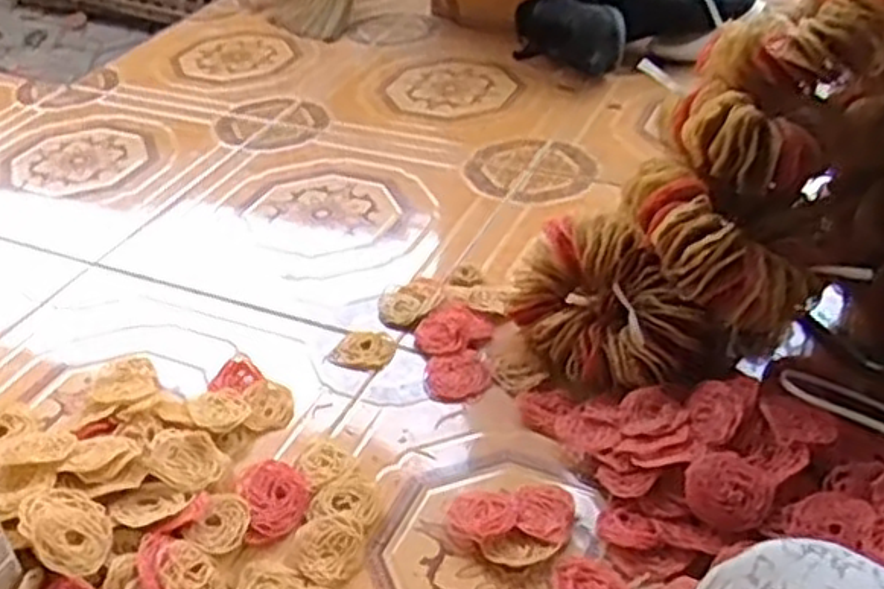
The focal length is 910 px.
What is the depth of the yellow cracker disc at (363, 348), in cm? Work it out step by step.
Edge pixels: (332, 350), (395, 354)
True size ≈ 6.3 cm
Size in the image = √((395 − 332)² + (354 − 350)²) = 63 px
Distance = focal length × true size ÷ size in the image = 910 × 6.3 ÷ 63 = 91.0 cm
